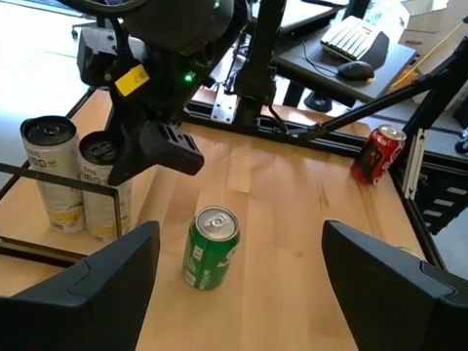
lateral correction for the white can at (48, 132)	left
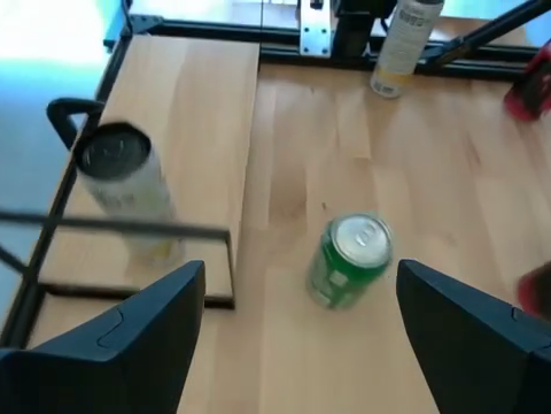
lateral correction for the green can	right
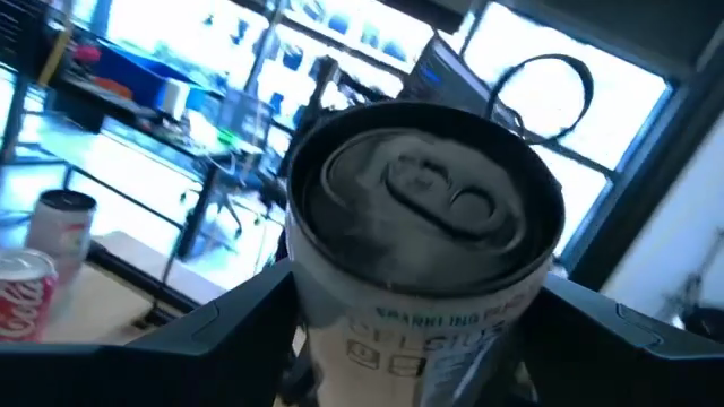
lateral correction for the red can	left
